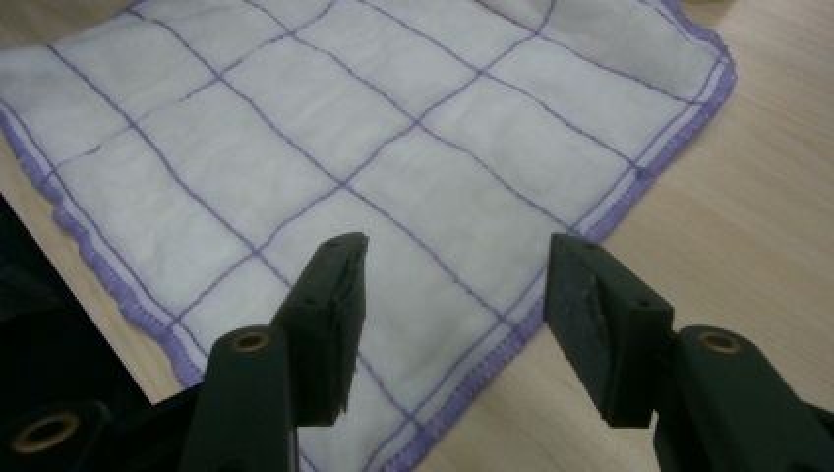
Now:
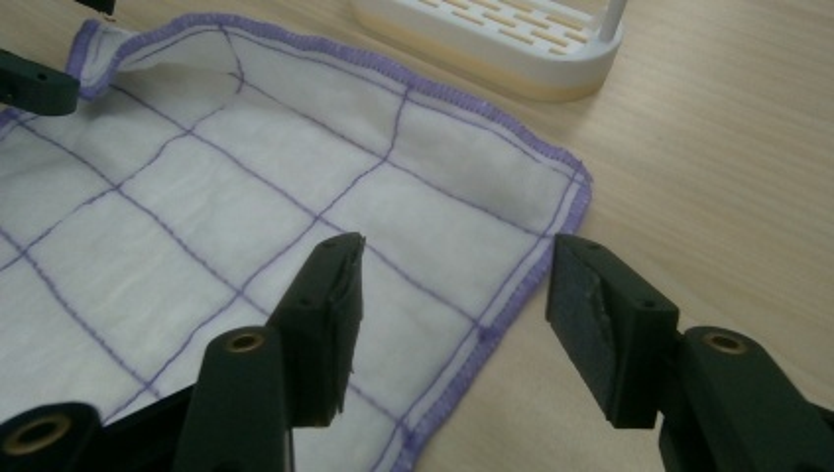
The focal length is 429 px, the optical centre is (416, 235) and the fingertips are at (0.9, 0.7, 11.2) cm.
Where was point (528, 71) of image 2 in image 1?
out of view
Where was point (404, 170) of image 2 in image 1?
[556, 43]
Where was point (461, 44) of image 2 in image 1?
out of view
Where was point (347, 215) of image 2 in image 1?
[508, 72]
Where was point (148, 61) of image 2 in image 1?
out of view
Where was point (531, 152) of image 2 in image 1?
[683, 31]
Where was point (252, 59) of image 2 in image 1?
out of view
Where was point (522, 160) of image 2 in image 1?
[675, 36]
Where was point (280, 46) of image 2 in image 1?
out of view
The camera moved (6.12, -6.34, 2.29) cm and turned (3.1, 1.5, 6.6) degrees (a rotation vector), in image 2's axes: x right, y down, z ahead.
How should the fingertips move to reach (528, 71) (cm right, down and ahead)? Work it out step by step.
Same point in image 1: out of view, so can't triangulate
Depth by eye: about 21.3 cm
Right of the camera = (x - centre x) * depth / focal length = (528 - 416) * 21.3 / 429 = 5.6 cm
Down from the camera = (y - centre y) * depth / focal length = (71 - 235) * 21.3 / 429 = -8.1 cm
From the fingertips = (right, down, depth) - fingertips = (5.6, -8.1, 21.3) - (0.9, 0.7, 11.2) = (4.7, -8.8, 10.1) cm
Between the fingers? no
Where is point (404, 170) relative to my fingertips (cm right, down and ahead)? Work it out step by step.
Same point in image 1: (556, 43)
Lens distortion: small
Without the rotation = (556, 43) rotated by (-3.1, -1.5, -6.6) degrees = (520, 58)
Disparity in x = 520 - 404 = 116 px
Pixels from centre = 520 - 416 = 104 px
Depth = (focal length * move right - pixels from centre * move ahead) / disparity = (429 * 6.12 - 104 * 2.29) / 116 = (2625.48 - 238.16) / 116 = 2387.32 / 116 = 20.6 cm
Right of the camera = (x - centre x) * depth / focal length = (404 - 416) * 20.6 / 429 = -0.6 cm
Down from the camera = (y - centre y) * depth / focal length = (170 - 235) * 20.6 / 429 = -3.1 cm
From the fingertips = (right, down, depth) - fingertips = (-0.6, -3.1, 20.6) - (0.9, 0.7, 11.2) = (-1.5, -3.8, 9.4) cm
Between the fingers? no
